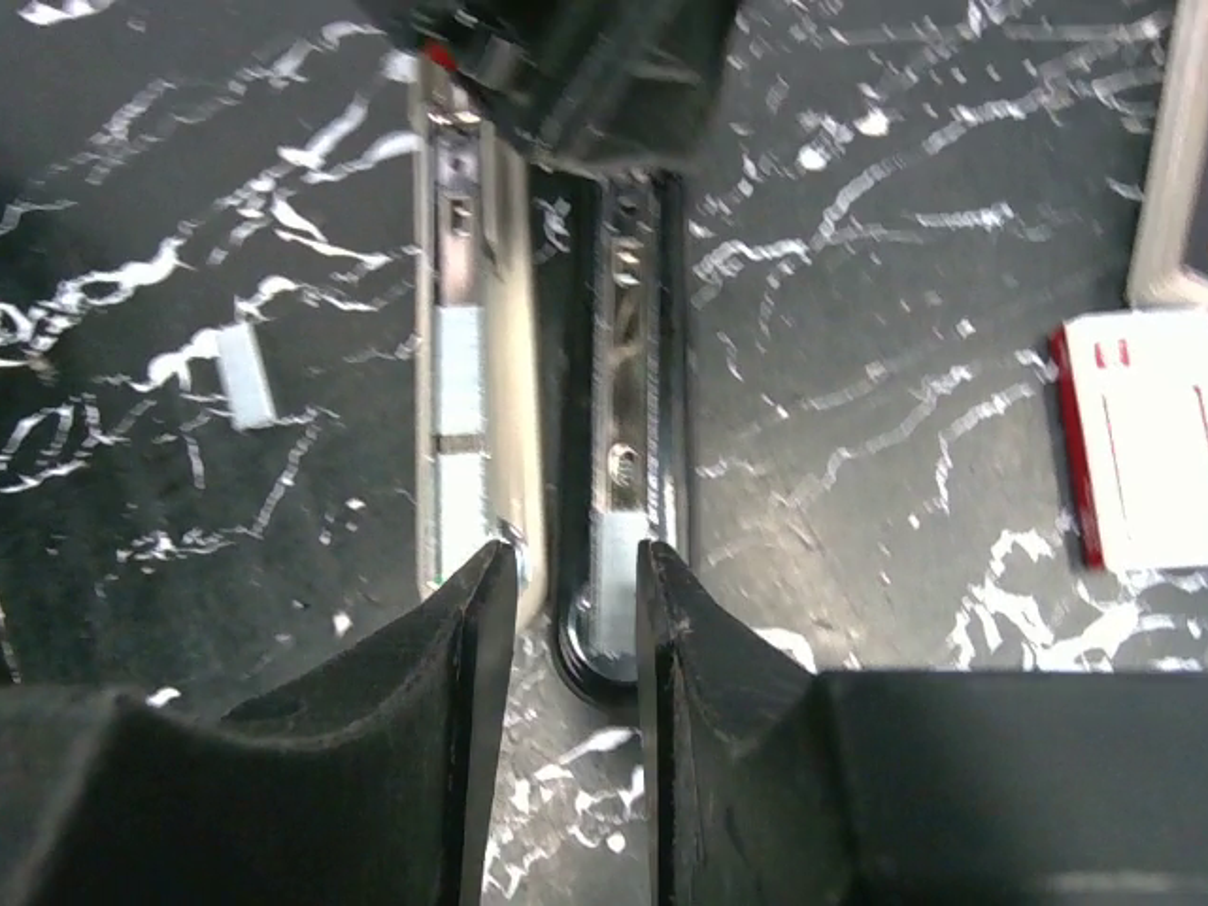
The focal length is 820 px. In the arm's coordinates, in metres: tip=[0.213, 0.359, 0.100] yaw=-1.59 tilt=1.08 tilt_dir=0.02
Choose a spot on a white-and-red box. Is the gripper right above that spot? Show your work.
White-and-red box: at (1156, 457)
Where the gripper would land: (603, 578)
Error right in the image ≈ 0.147 m
Error up in the image ≈ 0.030 m
Image right, in the arm's axes = (cos(yaw), sin(yaw)) = (cos(-1.59), sin(-1.59)) = (-0.019, -1.000)
Image up, in the arm's axes = (-sin(yaw), cos(yaw)) = (1.000, -0.019)
Move = error right × image right + error up × image up = 0.147 × (-0.019, -1.000) + 0.030 × (1.000, -0.019) = (0.027, -0.148) m
Target = tip + move = (0.213, 0.359) + (0.027, -0.148) = (0.240, 0.211) m
Length of the move = √(0.027² + (-0.148)²) = 0.150 m
Lined up (within 0.02 m)? 0.150 ≥ 0.02, so no
